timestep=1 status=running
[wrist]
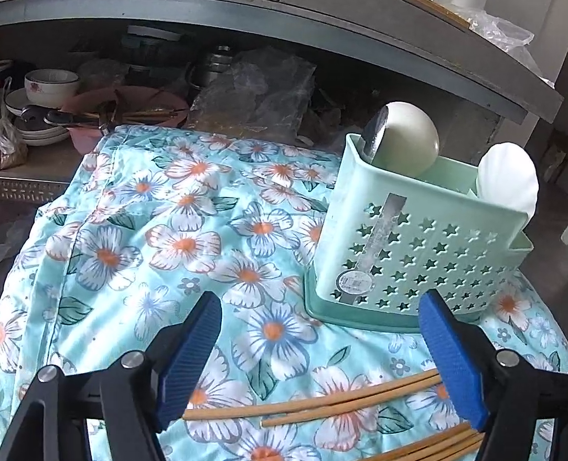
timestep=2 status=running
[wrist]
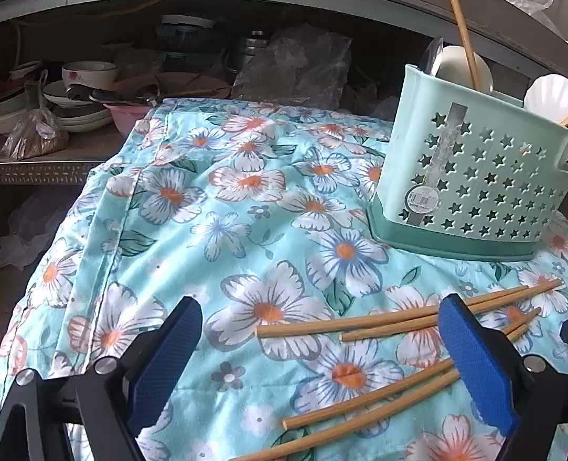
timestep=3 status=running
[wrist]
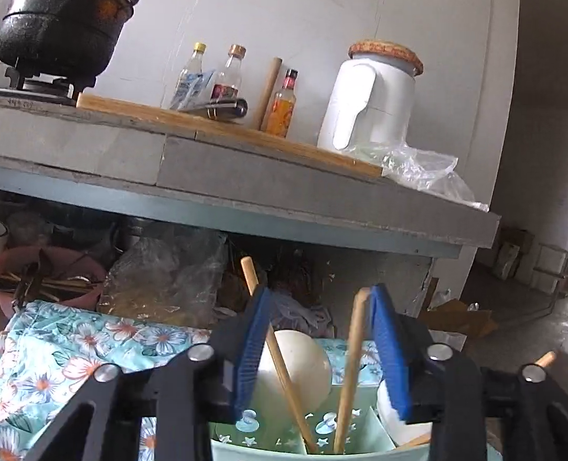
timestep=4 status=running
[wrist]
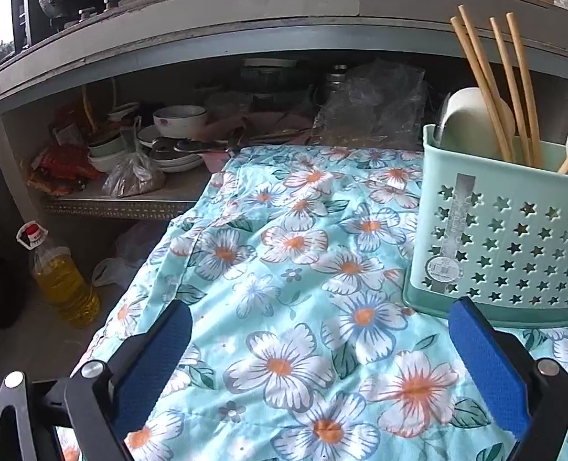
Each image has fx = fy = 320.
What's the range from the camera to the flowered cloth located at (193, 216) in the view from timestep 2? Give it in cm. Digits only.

25.1

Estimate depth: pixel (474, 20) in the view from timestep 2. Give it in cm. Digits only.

35.3

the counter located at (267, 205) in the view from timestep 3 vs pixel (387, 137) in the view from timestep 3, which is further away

pixel (387, 137) in the view from timestep 3

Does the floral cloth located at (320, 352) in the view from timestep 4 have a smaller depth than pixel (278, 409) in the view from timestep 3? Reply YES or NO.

NO

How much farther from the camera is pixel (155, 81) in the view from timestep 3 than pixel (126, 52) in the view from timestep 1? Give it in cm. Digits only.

14.7

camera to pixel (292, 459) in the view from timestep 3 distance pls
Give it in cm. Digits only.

13.3

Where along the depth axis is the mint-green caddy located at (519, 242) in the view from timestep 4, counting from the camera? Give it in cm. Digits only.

17.4

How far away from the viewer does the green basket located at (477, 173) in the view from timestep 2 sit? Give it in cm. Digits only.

20.6

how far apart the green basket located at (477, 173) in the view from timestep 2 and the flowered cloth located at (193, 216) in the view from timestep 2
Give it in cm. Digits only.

22.1

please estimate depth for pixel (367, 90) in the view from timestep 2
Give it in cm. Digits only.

76.0

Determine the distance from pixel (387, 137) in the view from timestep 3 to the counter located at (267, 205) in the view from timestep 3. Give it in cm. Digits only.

49.8

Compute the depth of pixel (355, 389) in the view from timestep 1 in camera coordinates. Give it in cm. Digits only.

21.4

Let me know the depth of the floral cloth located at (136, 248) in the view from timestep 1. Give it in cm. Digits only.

26.7

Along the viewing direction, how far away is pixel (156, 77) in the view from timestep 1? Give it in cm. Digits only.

69.6

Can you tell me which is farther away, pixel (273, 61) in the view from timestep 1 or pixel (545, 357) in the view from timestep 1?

pixel (273, 61) in the view from timestep 1

